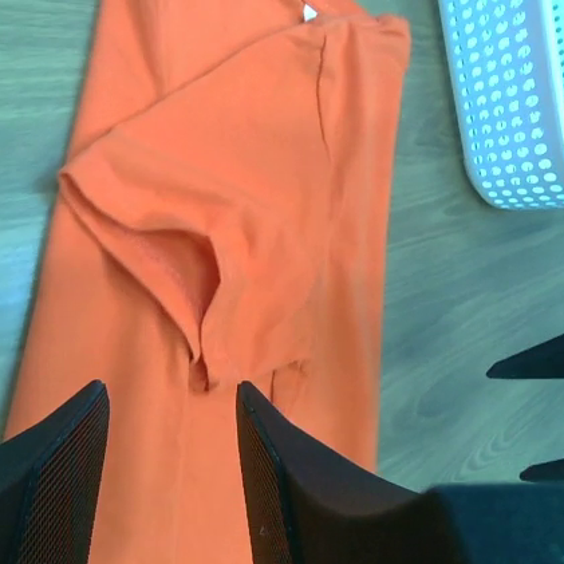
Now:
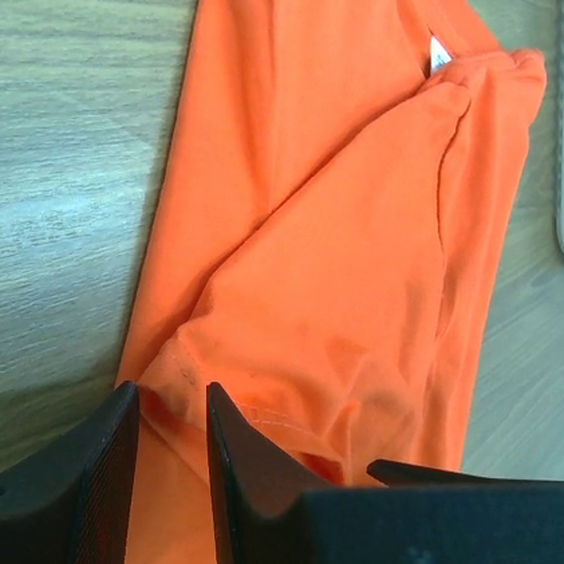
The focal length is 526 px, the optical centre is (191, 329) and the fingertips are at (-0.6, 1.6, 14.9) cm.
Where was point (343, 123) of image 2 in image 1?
[224, 51]
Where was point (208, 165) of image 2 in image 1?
[116, 63]
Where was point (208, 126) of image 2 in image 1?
[117, 38]
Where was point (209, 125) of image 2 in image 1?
[118, 38]
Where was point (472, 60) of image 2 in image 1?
[334, 17]
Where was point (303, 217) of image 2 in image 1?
[191, 105]
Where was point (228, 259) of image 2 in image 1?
[134, 117]
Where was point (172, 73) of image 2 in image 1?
[91, 9]
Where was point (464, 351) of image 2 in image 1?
[362, 236]
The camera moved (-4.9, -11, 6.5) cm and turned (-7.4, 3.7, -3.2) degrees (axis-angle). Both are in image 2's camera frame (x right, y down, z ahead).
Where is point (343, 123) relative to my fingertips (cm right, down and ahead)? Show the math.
Match in image 1: (224, 51)
Lens distortion: small
Corrected for the turn = (224, 51) rotated by (7.4, -3.7, 3.2) degrees = (210, -40)
Parallax in y = -40 - 123 = -163 px
Pixels from centre = -40 - 329 = -369 px
Depth = (focal length * move down - pixels from centre * move ahead) / parallax = (526 * (-11) - (-369) * 6.5) / (-163) = (-5786 - (-2398.5)) / (-163) = -3387.5 / (-163) = 20.8 cm
Right of the camera = (x - centre x) * depth / focal length = (343 - 191) * 20.8 / 526 = 6.0 cm
Down from the camera = (y - centre y) * depth / focal length = (123 - 329) * 20.8 / 526 = -8.1 cm
Offset = (right, down, depth) - fingertips = (6.0, -8.1, 20.8) - (-0.6, 1.6, 14.9) = (6.6, -9.7, 5.9) cm
Between the fingers? no
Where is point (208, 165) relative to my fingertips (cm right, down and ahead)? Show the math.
Match in image 1: (116, 63)
Lens distortion: small
Corrected for the turn = (116, 63) rotated by (7.4, -3.7, 3.2) degrees = (92, -38)
Parallax in y = -38 - 165 = -203 px
Pixels from centre = -38 - 329 = -367 px
Depth = (focal length * move down - pixels from centre * move ahead) / parallax = (526 * (-11) - (-367) * 6.5) / (-203) = (-5786 - (-2385.5)) / (-203) = -3400.5 / (-203) = 16.8 cm
Right of the camera = (x - centre x) * depth / focal length = (208 - 191) * 16.8 / 526 = 0.5 cm
Down from the camera = (y - centre y) * depth / focal length = (165 - 329) * 16.8 / 526 = -5.2 cm
Offset = (right, down, depth) - fingertips = (0.5, -5.2, 16.8) - (-0.6, 1.6, 14.9) = (1.1, -6.8, 1.9) cm
Between the fingers? no
